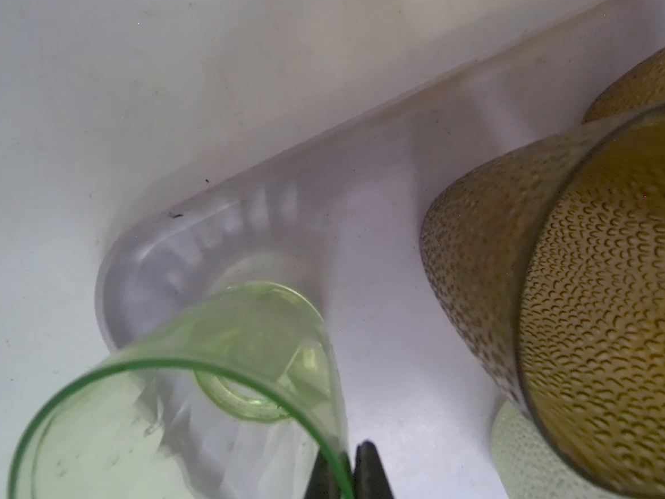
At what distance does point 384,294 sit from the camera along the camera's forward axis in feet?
0.547

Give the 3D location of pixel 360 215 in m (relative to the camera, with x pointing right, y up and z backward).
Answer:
(0.012, 0.013, -0.160)

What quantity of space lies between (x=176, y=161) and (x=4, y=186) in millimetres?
65

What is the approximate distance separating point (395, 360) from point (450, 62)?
0.121 metres

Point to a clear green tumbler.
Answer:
(180, 476)

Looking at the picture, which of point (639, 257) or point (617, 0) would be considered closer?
point (639, 257)

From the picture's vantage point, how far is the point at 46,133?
0.150 m

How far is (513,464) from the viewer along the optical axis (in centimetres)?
15.8

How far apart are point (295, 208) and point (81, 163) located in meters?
0.084

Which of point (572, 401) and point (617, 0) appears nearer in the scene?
point (572, 401)

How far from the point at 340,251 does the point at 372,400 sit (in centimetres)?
6.6

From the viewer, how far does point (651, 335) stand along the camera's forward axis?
0.111 meters

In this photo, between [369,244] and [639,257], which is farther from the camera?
[369,244]

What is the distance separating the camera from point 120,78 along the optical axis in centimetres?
14.9

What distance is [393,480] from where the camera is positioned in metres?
0.181

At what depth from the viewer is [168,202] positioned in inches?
6.13

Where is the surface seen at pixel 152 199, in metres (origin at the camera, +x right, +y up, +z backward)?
(-0.072, 0.019, -0.156)

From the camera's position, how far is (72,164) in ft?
0.499
